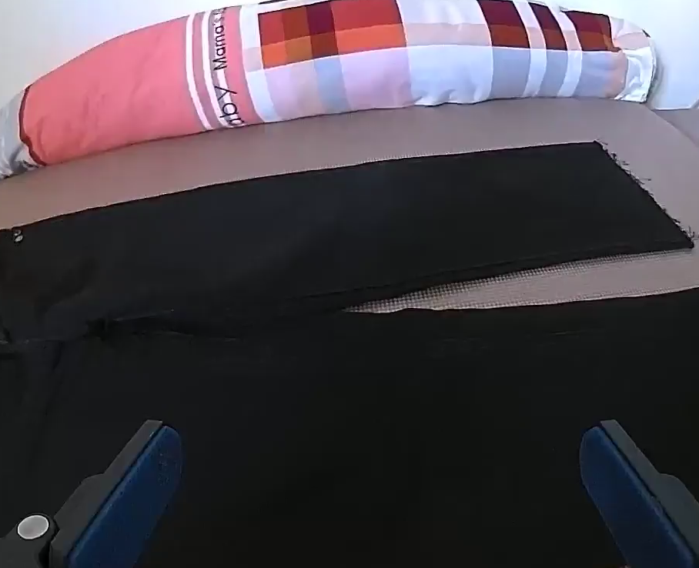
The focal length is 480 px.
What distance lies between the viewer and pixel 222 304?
1.116 feet

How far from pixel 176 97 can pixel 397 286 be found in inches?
15.62

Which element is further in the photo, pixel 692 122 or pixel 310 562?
pixel 692 122

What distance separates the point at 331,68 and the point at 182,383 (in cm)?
39.5

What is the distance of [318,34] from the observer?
0.500m

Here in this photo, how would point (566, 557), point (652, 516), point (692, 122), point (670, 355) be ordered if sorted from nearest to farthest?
point (652, 516) → point (566, 557) → point (670, 355) → point (692, 122)

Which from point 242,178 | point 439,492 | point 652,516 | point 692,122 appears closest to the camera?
point 652,516

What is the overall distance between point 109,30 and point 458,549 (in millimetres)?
726

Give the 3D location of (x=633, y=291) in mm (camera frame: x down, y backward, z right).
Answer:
(6, -318, 219)

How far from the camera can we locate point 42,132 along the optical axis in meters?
0.558

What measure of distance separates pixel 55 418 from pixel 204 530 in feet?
0.486

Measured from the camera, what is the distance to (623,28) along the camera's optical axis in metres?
0.527

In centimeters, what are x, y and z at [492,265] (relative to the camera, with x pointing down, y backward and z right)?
(-1.5, -35.3, 10.9)

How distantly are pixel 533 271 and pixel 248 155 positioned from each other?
345 millimetres

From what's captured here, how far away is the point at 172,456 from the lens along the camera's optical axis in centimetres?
10.4

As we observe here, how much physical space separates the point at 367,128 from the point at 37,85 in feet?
1.668

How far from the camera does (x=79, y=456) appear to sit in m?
0.260

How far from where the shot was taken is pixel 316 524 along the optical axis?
0.223 m

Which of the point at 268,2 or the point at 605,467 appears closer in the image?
the point at 605,467

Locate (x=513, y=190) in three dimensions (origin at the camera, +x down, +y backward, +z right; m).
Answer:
(-0.088, -0.420, 0.153)

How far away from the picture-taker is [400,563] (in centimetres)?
20.1

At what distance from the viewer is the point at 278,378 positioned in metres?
0.296

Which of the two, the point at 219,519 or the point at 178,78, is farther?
the point at 178,78
